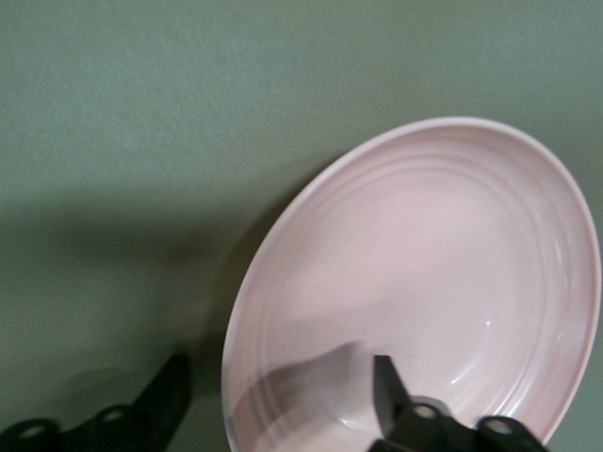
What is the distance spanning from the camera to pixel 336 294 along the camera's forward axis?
0.512 feet

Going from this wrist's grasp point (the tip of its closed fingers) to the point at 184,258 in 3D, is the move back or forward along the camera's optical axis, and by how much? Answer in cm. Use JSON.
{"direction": "back", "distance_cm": 2.6}

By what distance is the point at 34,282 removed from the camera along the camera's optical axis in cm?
12.2

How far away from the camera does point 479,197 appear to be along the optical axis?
16.9 cm

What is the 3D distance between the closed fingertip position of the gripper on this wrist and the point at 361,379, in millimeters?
37

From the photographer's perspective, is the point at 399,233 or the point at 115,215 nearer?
the point at 115,215

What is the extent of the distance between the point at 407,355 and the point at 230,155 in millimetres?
123

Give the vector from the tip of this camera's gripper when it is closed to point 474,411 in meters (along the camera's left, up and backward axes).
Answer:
(-0.101, -0.034, -0.029)

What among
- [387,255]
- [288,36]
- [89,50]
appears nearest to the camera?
[89,50]

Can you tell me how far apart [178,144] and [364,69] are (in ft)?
0.270

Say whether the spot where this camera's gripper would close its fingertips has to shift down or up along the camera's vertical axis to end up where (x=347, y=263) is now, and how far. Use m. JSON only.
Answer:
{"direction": "up", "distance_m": 0.048}

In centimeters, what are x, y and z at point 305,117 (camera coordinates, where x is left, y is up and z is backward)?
(-0.1, 4.5, -14.7)

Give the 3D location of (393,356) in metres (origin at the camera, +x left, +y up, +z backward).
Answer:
(-0.042, -0.060, -0.172)

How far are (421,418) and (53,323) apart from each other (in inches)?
4.92

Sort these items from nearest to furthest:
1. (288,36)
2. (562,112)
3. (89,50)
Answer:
1. (89,50)
2. (288,36)
3. (562,112)

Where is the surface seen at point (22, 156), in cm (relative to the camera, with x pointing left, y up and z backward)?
(9.0, 2.4, -11.6)

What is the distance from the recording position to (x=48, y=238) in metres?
0.122

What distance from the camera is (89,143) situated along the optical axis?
0.122 metres

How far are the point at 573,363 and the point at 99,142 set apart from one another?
24.9 centimetres

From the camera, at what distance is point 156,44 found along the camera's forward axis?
0.409 feet

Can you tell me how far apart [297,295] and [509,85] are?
149 mm

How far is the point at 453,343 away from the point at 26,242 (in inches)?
7.35

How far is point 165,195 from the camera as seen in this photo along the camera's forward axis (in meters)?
0.133

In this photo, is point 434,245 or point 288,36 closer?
point 288,36

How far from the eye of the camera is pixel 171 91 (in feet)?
0.422

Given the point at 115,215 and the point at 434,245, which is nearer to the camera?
the point at 115,215

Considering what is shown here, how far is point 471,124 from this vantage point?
145 mm
